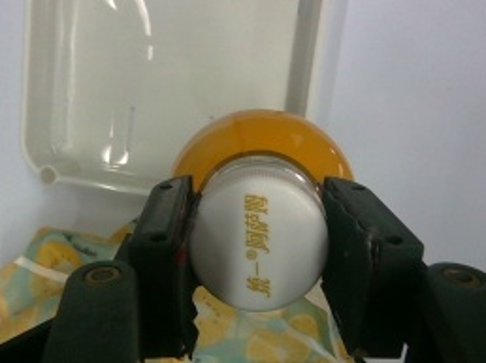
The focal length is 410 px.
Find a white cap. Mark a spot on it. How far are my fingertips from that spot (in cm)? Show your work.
Where the fingertips would meet: at (256, 205), depth ≈ 11.2 cm
White cap: at (260, 236), depth ≈ 9.1 cm
Forward = object depth − fingertip depth = 9.1 − 11.2 = -2.1 cm
Right of the fingertips ≈ -0.1 cm
Down from the fingertips ≈ 0.7 cm
Distance = √(forward² + right² + down²) = √((-2.1)² + (-0.1)² + 0.7²) = 2.2 cm
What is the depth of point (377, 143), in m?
0.308
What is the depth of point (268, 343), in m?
0.275
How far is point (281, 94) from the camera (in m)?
0.307
